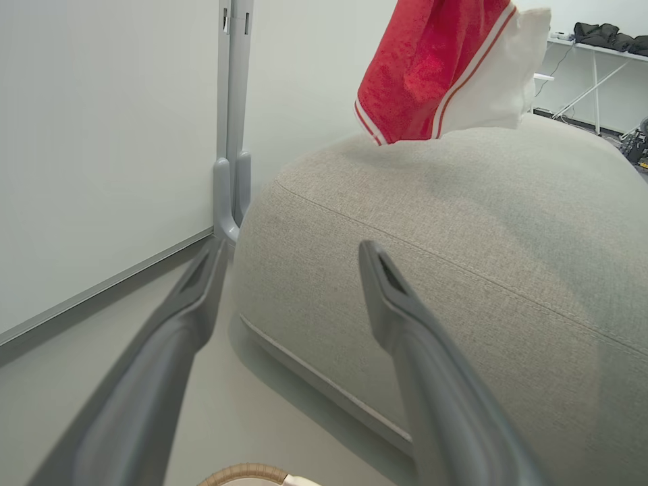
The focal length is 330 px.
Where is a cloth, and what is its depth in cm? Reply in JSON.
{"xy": [446, 83], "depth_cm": 35.1}
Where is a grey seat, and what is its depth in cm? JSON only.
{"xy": [539, 247], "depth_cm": 31.0}
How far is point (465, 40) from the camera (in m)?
0.330
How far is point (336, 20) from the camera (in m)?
0.799
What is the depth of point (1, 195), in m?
0.385
